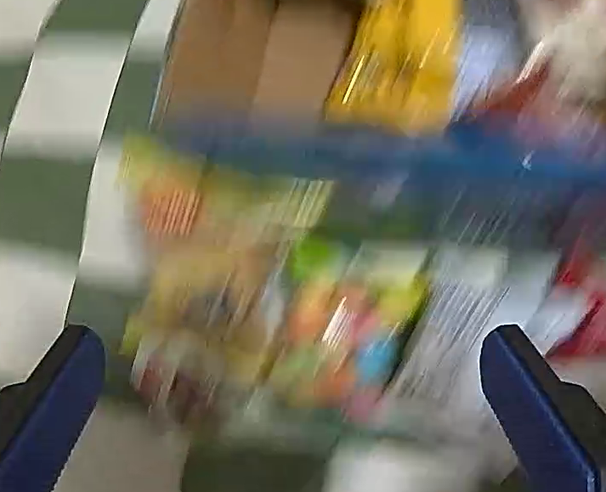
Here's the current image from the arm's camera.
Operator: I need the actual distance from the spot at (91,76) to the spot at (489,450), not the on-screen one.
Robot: About 33.4 centimeters
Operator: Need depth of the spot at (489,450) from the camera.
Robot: About 25.5 centimeters
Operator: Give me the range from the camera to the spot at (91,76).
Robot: About 32.3 centimeters
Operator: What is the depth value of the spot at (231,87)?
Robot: About 27.5 centimeters
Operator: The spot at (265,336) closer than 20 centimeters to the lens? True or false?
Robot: False
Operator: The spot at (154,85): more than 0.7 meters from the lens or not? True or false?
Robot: False
